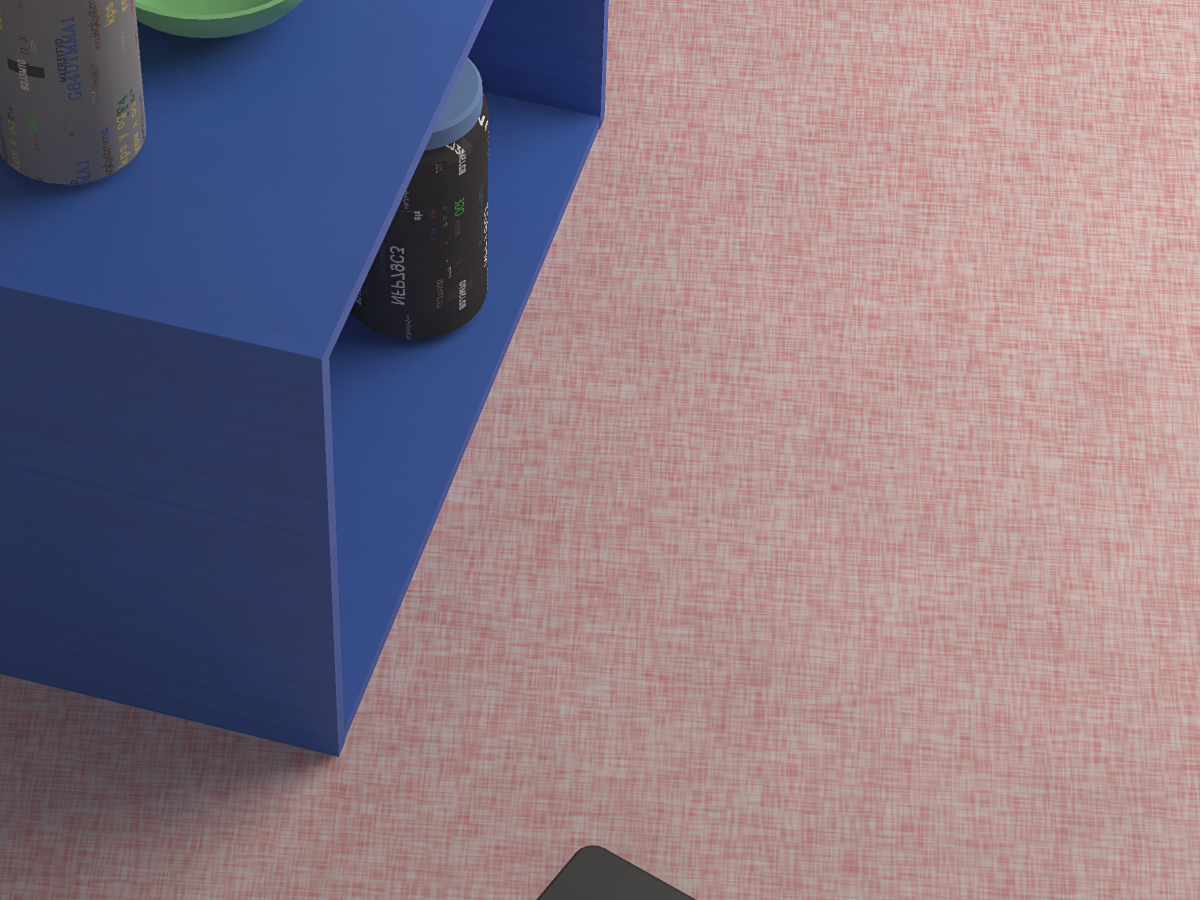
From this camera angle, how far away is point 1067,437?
1.907m

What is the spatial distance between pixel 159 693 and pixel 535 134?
43.5 centimetres

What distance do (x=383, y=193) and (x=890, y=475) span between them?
15.00 inches

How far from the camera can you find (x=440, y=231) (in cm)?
186.7

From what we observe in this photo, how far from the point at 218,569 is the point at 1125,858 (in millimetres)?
443

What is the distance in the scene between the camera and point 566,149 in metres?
2.028

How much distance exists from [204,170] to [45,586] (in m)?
0.226

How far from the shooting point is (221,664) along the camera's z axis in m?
1.729

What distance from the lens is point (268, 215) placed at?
160.9cm

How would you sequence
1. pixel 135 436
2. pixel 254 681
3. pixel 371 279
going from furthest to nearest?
pixel 371 279
pixel 254 681
pixel 135 436

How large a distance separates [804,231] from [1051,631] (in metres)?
0.298

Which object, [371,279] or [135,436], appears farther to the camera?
[371,279]

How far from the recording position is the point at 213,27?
5.412 ft

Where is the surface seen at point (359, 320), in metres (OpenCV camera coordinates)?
(-0.125, -0.067, 1.928)

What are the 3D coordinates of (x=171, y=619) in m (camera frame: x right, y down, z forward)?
(-0.198, 0.079, 1.715)

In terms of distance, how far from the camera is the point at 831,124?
206.0 centimetres

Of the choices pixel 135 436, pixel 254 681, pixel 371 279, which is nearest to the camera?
pixel 135 436

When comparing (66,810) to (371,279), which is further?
(371,279)

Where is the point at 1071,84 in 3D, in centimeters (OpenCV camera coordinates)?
(26.6, -20.6, 208.7)

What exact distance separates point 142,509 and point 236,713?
0.140 metres

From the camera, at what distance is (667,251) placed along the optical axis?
6.528 ft

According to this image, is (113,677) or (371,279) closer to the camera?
(113,677)

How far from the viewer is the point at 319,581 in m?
1.663
